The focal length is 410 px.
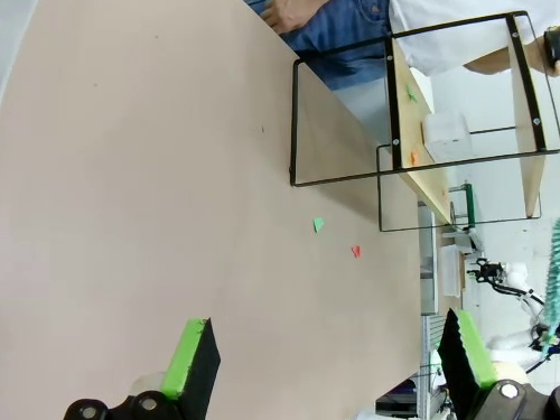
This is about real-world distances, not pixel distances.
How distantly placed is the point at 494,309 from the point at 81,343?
3.285m

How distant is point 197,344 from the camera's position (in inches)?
4.93

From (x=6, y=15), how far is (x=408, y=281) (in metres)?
1.467

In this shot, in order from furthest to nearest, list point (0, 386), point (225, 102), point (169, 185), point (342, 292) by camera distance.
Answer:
point (342, 292) > point (225, 102) > point (169, 185) > point (0, 386)

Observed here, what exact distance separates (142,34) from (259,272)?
0.297 m

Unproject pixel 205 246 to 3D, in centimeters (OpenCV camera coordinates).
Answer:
(-7.6, 3.7, 40.6)

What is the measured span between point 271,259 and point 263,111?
0.193 meters

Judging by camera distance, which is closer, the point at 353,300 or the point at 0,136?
the point at 0,136

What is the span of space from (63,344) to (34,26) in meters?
0.240

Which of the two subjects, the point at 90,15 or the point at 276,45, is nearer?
the point at 90,15

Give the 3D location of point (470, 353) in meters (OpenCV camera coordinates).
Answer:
(0.056, 0.042, 0.105)

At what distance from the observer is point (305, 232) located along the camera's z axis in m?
0.588

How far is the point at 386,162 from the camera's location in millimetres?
999

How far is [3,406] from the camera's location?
0.667 ft

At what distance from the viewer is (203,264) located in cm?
39.9

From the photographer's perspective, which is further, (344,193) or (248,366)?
(344,193)

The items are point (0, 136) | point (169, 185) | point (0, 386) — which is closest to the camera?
point (0, 386)

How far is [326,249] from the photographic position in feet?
2.123

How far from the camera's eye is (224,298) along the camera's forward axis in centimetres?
42.2

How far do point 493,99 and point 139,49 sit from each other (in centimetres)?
281.9

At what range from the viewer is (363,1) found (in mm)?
711

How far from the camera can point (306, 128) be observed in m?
0.626

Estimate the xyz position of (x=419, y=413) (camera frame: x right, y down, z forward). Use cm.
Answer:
(76.1, 113.0, 195.8)
